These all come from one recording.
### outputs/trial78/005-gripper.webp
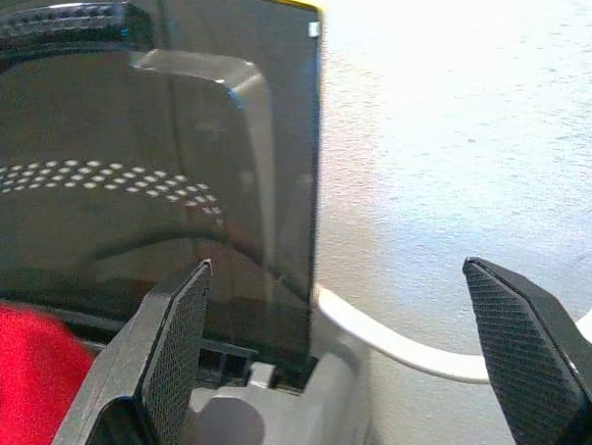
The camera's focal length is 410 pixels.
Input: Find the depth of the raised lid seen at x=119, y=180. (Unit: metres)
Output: 0.331
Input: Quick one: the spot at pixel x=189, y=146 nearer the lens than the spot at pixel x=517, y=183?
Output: yes
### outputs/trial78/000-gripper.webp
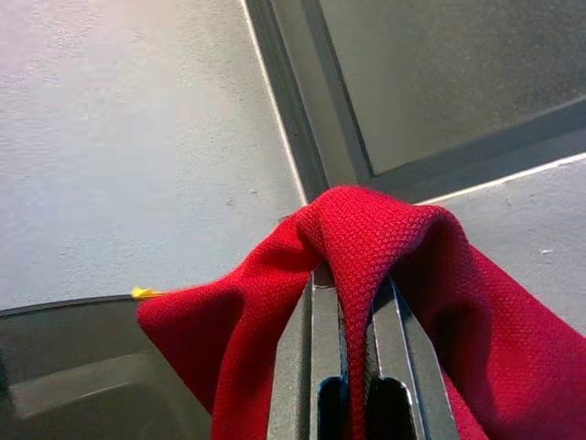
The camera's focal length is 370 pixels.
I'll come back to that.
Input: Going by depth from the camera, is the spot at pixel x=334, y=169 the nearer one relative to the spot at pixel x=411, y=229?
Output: no
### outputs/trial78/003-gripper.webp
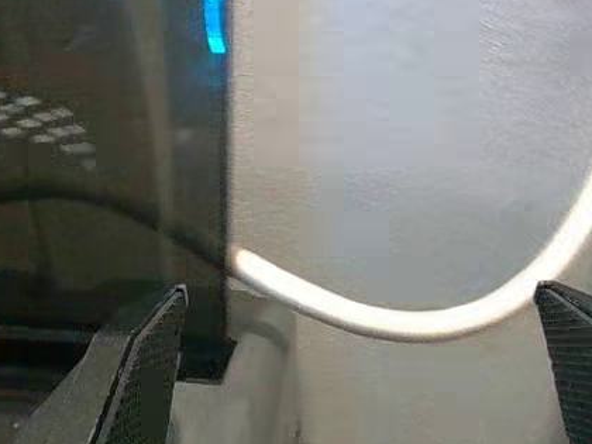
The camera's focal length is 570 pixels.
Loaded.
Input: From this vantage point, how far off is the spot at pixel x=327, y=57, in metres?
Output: 0.424
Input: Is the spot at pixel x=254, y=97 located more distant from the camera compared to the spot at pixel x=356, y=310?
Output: yes
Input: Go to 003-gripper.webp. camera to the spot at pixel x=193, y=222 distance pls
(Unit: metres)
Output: 0.301
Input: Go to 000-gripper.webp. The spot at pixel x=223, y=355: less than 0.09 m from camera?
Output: no
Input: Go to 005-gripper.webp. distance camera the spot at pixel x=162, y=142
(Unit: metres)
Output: 0.305
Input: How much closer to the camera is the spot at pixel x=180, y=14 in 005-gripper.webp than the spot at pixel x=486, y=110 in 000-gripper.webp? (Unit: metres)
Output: 0.246
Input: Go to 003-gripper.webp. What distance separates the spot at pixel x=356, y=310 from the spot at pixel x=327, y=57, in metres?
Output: 0.211
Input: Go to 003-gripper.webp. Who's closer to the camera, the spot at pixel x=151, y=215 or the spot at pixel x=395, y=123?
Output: spot at pixel x=151, y=215
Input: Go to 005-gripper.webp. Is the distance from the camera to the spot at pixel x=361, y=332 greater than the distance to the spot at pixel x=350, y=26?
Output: no
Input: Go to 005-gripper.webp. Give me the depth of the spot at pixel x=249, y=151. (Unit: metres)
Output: 0.282
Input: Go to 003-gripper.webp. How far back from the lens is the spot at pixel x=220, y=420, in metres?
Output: 0.264
